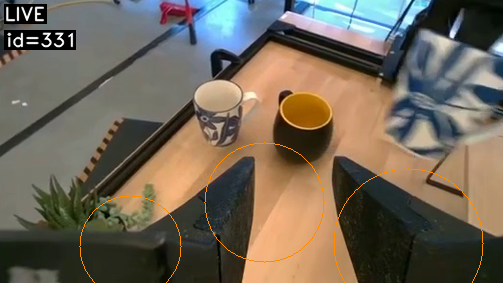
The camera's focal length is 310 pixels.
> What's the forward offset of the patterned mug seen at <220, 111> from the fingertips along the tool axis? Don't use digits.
Forty-one centimetres
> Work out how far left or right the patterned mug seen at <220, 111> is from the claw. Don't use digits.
Left nine centimetres
